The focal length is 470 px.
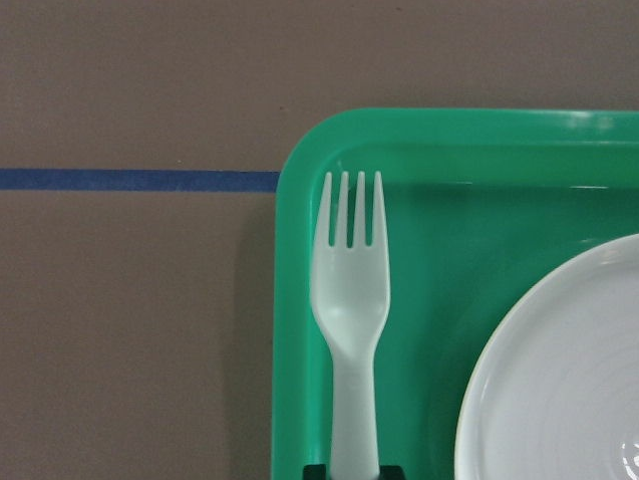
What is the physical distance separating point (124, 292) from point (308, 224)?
0.311 ft

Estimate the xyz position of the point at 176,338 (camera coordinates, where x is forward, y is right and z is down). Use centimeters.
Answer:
(21.1, -6.5, 4.5)

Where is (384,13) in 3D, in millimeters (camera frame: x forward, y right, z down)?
(218, 30, -106)

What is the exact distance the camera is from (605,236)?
8.20 inches

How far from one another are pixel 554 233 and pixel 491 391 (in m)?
0.07

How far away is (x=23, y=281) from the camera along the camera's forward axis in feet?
0.70

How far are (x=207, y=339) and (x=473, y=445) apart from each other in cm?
12.4

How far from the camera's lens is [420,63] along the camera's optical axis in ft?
0.71

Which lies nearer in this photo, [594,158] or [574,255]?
[594,158]

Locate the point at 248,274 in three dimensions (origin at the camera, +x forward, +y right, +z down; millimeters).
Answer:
(212, -32, 16)

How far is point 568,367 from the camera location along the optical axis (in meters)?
0.20

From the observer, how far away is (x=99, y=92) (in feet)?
0.71

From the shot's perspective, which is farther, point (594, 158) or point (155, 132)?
point (155, 132)

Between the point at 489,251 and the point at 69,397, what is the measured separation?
20.0cm

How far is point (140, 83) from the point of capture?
21.7 centimetres

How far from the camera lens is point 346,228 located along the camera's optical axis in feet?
0.58

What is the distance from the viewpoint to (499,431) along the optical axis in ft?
0.65

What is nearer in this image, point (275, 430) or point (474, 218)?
point (275, 430)

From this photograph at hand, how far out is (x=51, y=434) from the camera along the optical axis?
0.21 m

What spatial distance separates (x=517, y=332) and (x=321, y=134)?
4.59 inches

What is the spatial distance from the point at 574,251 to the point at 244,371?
157 millimetres
